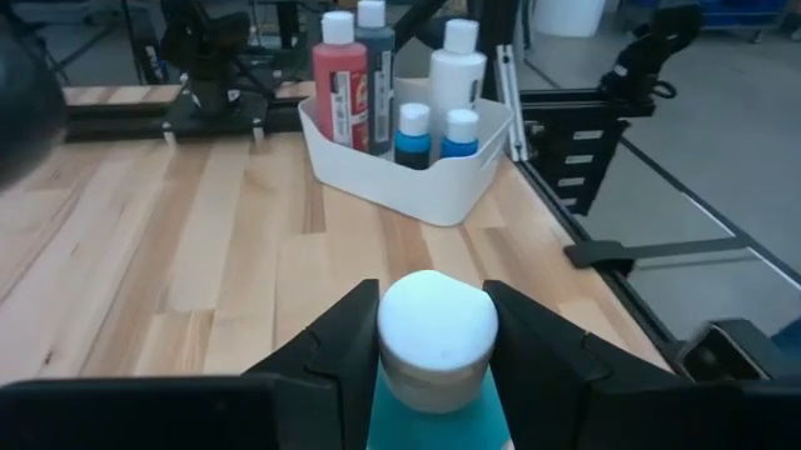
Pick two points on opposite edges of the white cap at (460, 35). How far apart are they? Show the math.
Real size ≈ 2.7 cm
Edges: (444, 34), (475, 37)
Size in pixels = √((475 - 444)² + (37 - 34)²) = 31 px
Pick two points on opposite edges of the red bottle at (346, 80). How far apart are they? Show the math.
Real size ≈ 4.6 cm
Edges: (316, 82), (366, 80)
Size in pixels = √((366 - 316)² + (82 - 80)²) = 50 px
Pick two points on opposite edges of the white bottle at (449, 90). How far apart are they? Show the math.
Real size ≈ 4.8 cm
Edges: (428, 87), (480, 96)
Size in pixels = √((480 - 428)² + (96 - 87)²) = 53 px
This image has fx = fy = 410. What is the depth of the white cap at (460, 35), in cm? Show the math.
Depth = focal length × real size / size in pixels = 410 × 2.7 / 31 = 35.7 cm
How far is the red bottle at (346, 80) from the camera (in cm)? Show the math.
Depth = focal length × real size / size in pixels = 410 × 4.6 / 50 = 37.7 cm
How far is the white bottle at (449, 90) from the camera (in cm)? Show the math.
Depth = focal length × real size / size in pixels = 410 × 4.8 / 53 = 37.1 cm
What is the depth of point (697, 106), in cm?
295.9
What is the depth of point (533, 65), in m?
3.449
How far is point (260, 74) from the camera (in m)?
0.646
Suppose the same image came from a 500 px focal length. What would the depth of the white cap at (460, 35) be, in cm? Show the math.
Depth = focal length × real size / size in pixels = 500 × 2.7 / 31 = 43.5 cm
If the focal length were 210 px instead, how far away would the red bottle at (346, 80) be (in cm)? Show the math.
Depth = focal length × real size / size in pixels = 210 × 4.6 / 50 = 19.3 cm
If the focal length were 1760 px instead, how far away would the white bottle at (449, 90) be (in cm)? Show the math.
Depth = focal length × real size / size in pixels = 1760 × 4.8 / 53 = 159.4 cm
